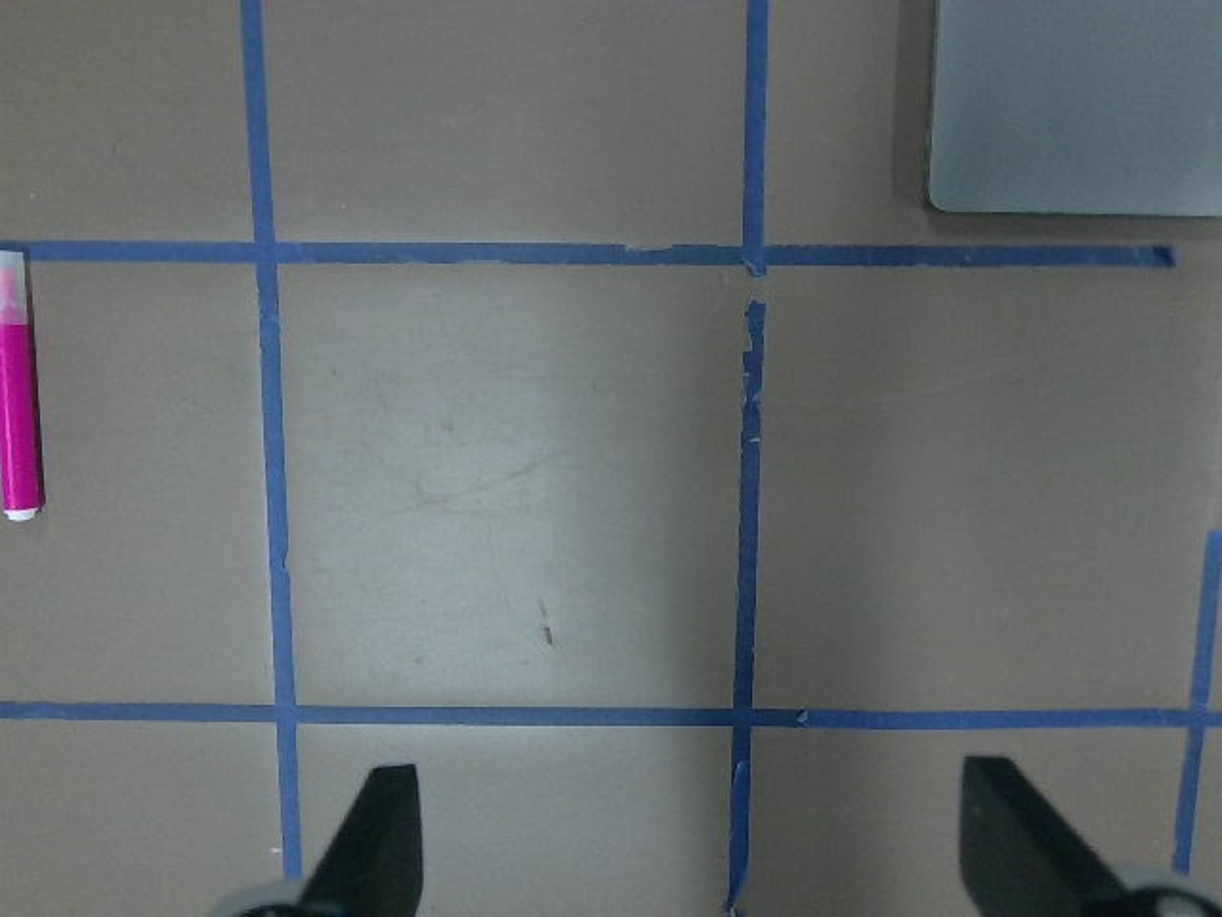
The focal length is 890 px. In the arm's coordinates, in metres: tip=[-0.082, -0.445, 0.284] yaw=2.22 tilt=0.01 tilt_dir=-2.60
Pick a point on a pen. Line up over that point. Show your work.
Pen: pixel (20, 400)
Where the gripper would land: (644, 514)
Offset right in the picture ≈ -0.308 m
Offset up in the picture ≈ 0.066 m
Picture right, in the arm's axes = (cos(yaw), sin(yaw)) = (cos(2.22), sin(2.22)) = (-0.605, 0.797)
Picture up, in the arm's axes = (-sin(yaw), cos(yaw)) = (-0.797, -0.605)
Move = offset right · picture right + offset up · picture up = -0.308 · (-0.605, 0.797) + 0.066 · (-0.797, -0.605) = (0.134, -0.285) m
New position = tip + move = (-0.082, -0.445) + (0.134, -0.285) = (0.052, -0.730) m
Distance to move = √(0.134² + (-0.285)²) = 0.315 m
Lined up already (within 0.02 m)? 0.315 ≥ 0.02, so no
